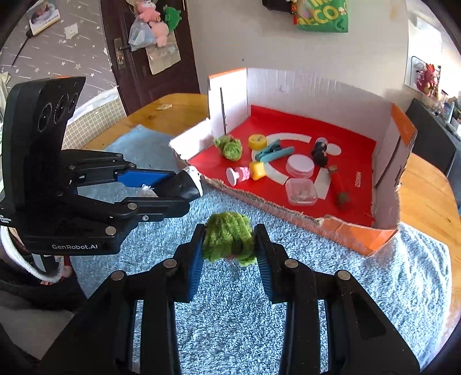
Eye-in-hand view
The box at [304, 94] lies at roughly 26 centimeters from the camera.
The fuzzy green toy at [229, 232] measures 3 centimeters across.
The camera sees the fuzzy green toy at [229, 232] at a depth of 10 centimeters.
